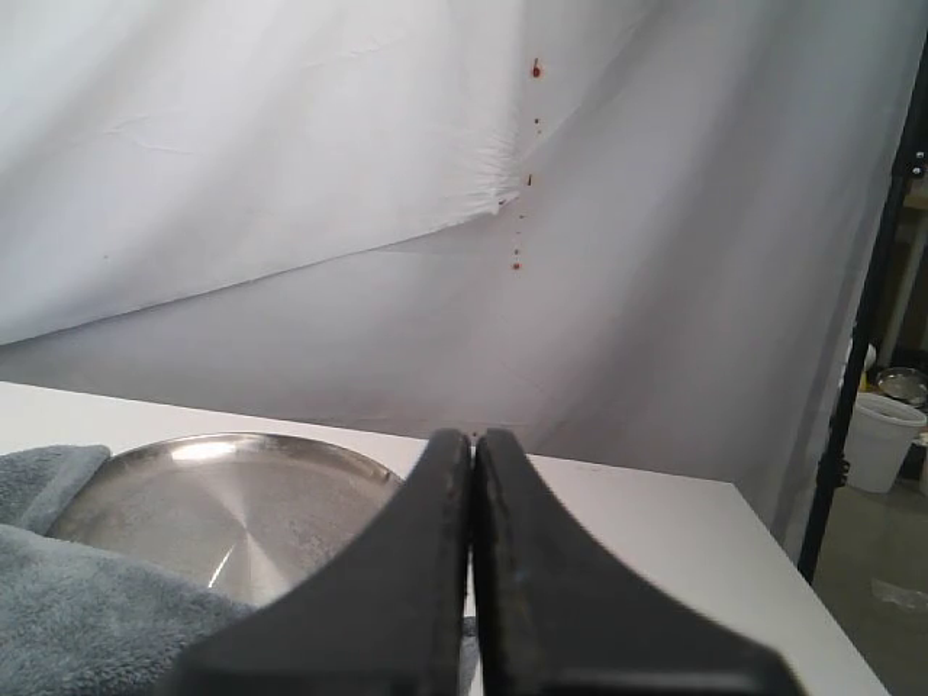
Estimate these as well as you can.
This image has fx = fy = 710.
The remaining forward travel before the fingers are even with the towel located at x=71, y=611 is 0.147 meters.
In the wrist camera image, the vertical offset of the towel located at x=71, y=611 from the gripper's pointing line is 0.151 meters down.
